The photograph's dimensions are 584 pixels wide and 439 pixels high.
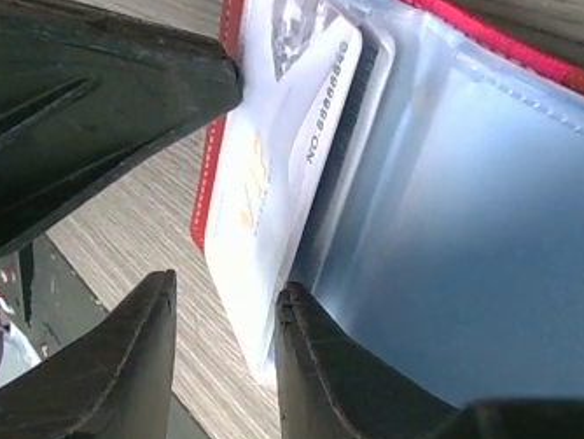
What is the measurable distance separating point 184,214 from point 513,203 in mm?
134

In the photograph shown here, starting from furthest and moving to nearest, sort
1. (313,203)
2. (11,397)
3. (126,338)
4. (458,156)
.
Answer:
(313,203)
(458,156)
(126,338)
(11,397)

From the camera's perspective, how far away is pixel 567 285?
0.113 metres

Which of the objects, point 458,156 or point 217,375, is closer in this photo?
point 458,156

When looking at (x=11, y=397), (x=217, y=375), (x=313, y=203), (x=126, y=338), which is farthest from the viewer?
(x=217, y=375)

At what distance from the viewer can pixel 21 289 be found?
40.5 centimetres

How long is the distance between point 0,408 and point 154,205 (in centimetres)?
17.6

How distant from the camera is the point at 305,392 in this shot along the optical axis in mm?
89

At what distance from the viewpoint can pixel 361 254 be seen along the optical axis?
0.478 ft

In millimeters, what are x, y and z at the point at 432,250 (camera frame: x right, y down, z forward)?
(26, 6, 132)

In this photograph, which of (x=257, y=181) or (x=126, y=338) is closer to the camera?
(x=126, y=338)

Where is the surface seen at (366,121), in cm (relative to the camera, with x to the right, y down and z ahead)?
(1.5, -1.9, 13.7)

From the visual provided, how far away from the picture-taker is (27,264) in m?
0.396

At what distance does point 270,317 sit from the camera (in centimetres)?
16.1

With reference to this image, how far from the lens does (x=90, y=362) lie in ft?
0.305

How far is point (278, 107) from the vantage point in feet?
0.502

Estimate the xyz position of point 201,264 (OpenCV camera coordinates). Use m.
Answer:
(-0.031, 0.015, 0.230)

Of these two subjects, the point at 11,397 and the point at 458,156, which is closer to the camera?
the point at 11,397

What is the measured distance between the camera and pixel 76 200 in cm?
16.2

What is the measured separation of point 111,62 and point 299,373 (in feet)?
0.298

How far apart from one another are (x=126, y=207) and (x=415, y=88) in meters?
0.165

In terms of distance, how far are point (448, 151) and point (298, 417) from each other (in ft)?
0.189

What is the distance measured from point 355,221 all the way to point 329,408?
7.0 cm
